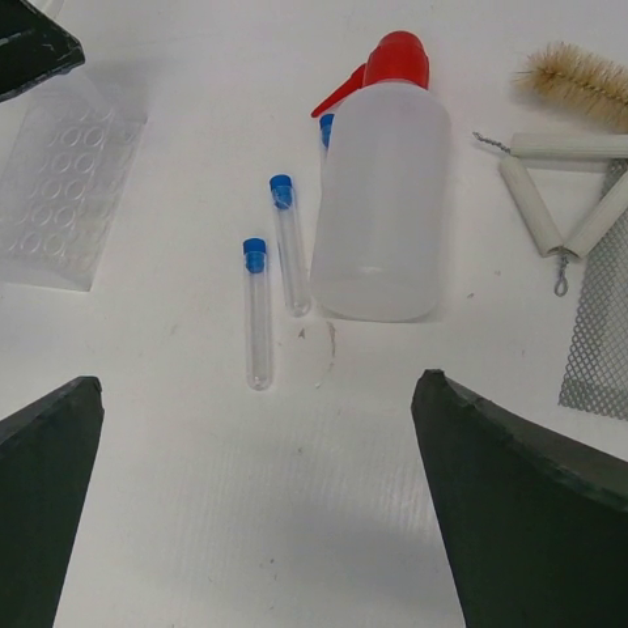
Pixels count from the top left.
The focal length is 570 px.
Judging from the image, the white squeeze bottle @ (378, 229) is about 5.7 inches long.
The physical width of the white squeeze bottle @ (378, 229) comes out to 2.2 inches.
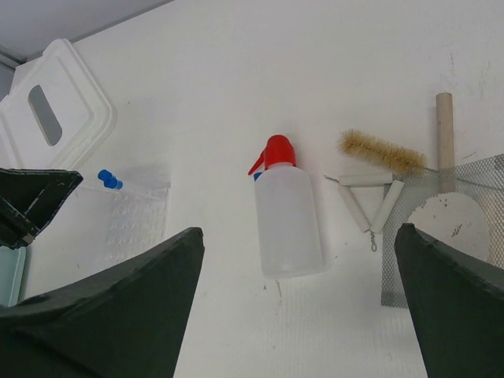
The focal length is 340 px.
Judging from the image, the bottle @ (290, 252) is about 5.8 inches long.
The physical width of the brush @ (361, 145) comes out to 1.0 inches.
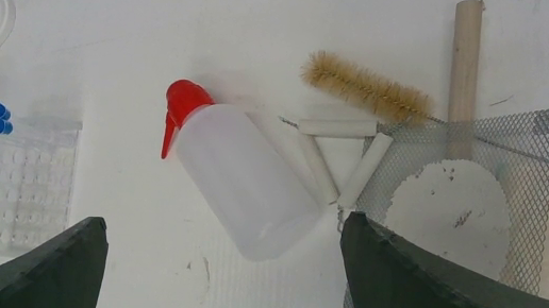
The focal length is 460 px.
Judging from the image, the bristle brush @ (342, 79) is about 3.6 inches long.
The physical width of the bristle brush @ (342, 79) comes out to 1.0 inches.
